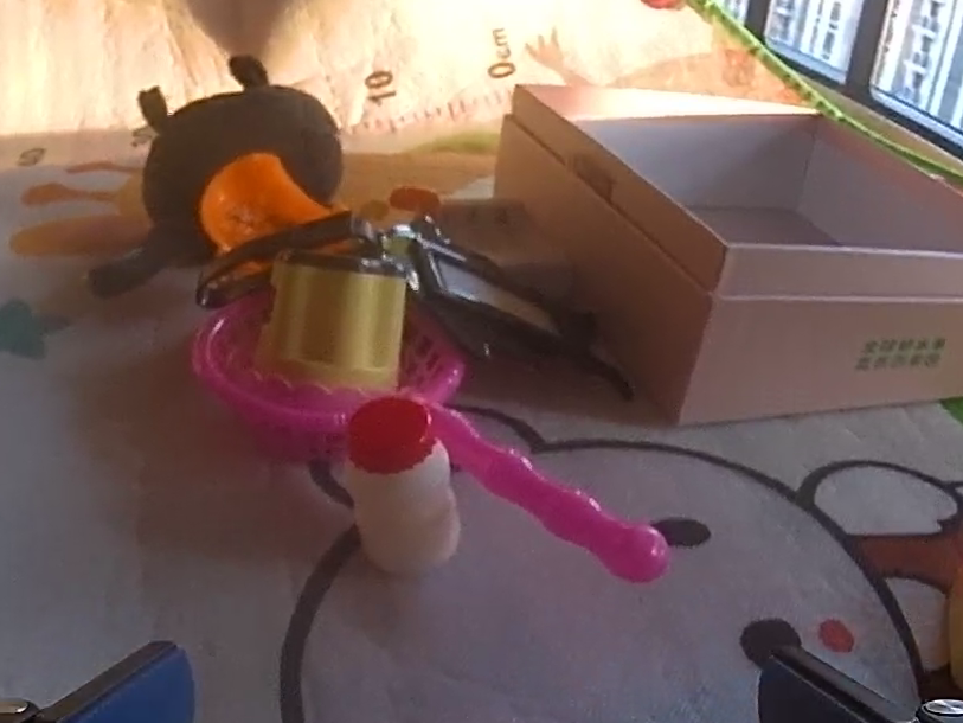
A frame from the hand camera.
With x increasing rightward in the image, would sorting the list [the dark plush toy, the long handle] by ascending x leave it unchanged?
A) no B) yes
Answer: B
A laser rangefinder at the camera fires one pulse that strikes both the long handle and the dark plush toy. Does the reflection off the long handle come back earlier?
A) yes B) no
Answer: A
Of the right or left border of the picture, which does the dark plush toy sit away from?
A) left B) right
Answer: B
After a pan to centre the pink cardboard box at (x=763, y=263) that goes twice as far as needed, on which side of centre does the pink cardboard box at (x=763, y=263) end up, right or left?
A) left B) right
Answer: A
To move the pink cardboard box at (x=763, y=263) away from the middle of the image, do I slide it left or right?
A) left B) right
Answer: B
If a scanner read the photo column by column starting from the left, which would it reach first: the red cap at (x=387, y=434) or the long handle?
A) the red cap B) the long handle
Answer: A
